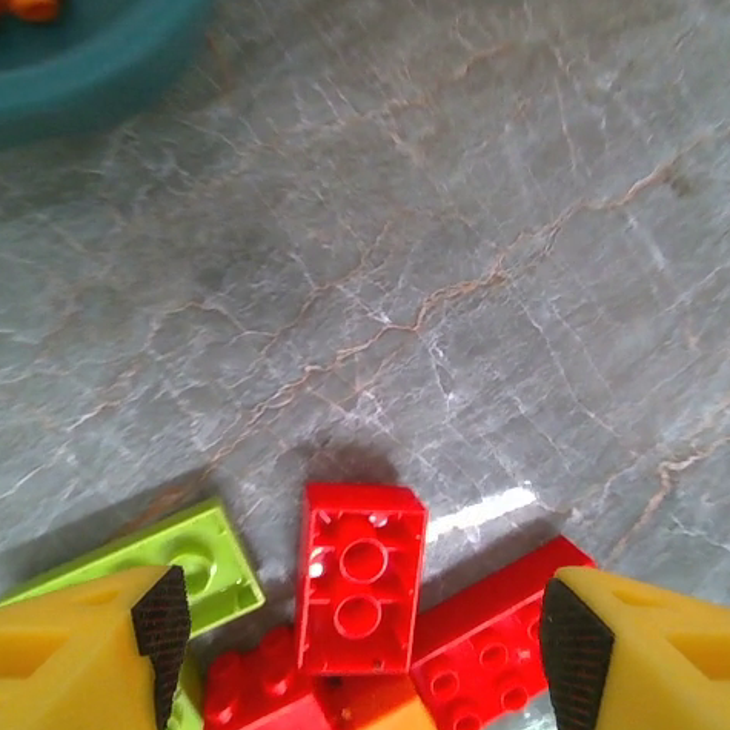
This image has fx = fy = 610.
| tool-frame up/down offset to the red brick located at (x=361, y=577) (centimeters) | 5 down |
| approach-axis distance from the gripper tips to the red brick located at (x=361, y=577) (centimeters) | 5 |
